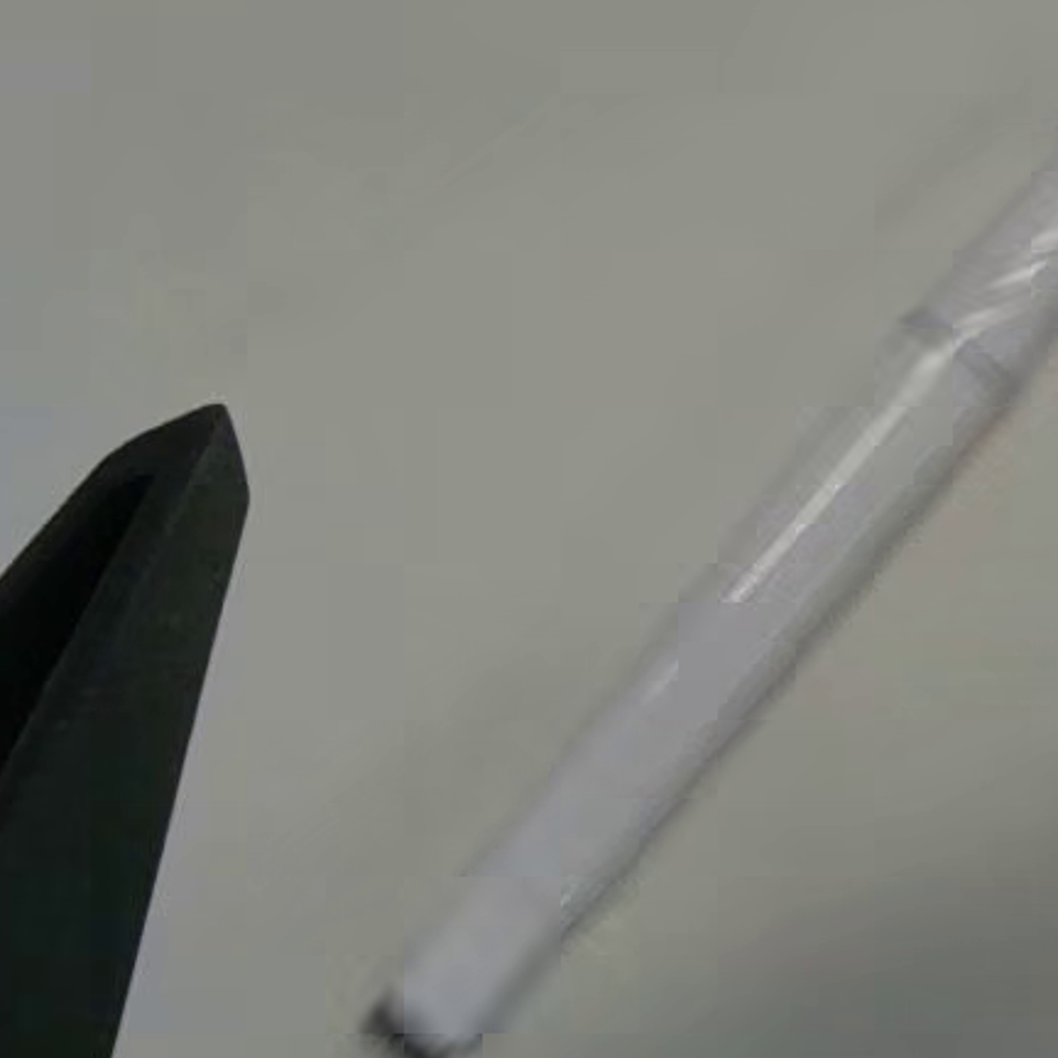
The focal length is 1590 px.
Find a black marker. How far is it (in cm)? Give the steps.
Position in the image: (780, 566)
Endpoints: (720, 551), (825, 636)
Size in pixels = sqrt((825 - 720)^2 + (636 - 551)^2) = 135 px
Real size: about 1.8 cm
Distance = focal length * real size / size in pixels = 1590 * 1.8 / 135 = 21.2 cm
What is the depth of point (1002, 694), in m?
0.21
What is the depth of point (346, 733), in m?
0.23
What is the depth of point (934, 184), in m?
0.22
